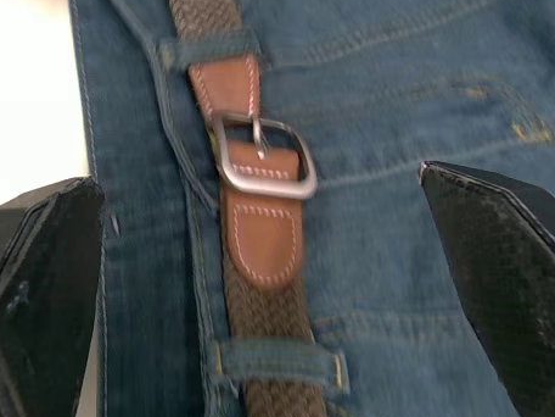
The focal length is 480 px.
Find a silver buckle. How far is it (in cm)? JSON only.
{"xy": [268, 187], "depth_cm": 15.9}
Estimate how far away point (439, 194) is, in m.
0.10
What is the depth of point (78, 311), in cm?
8.1
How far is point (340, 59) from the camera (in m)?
0.21
